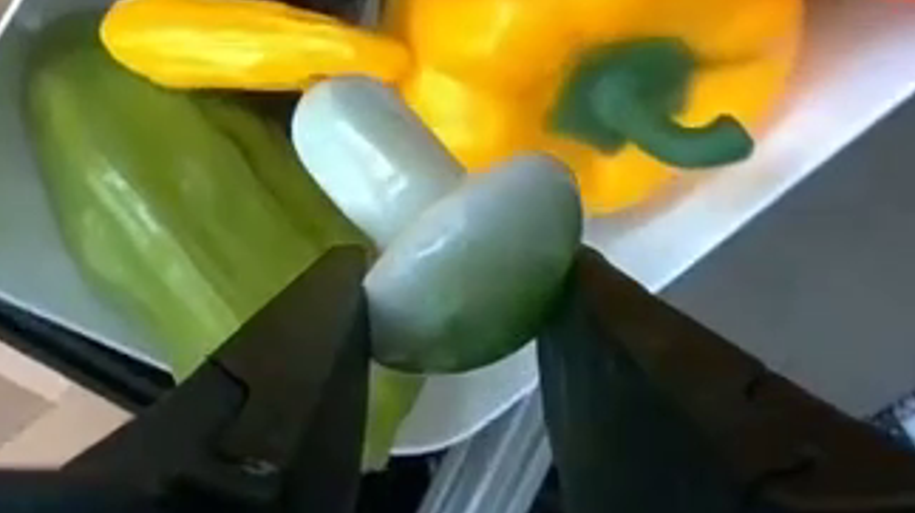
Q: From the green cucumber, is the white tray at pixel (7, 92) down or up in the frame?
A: up
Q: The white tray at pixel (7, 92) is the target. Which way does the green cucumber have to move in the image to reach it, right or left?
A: left
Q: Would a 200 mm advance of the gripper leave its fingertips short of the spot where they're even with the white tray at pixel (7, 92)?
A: no
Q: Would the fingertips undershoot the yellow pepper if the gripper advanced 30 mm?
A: yes
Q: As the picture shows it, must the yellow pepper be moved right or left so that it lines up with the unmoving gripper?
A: left
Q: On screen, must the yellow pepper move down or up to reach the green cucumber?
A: down
